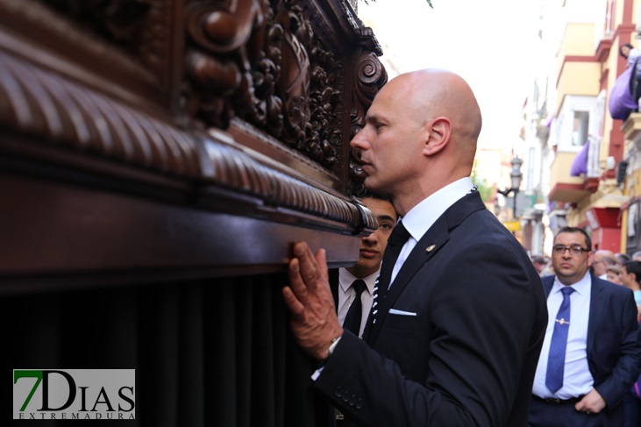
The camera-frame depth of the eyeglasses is 4.52 m.
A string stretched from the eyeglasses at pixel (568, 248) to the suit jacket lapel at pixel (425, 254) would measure 2.52 m.
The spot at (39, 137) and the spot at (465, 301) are 0.92 m apart.
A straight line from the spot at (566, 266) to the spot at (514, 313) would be 2.44 m long.
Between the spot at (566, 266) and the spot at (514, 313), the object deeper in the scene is the spot at (566, 266).
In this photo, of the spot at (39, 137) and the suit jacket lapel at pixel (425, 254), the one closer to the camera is the spot at (39, 137).
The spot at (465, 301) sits 1.99 m from the camera.
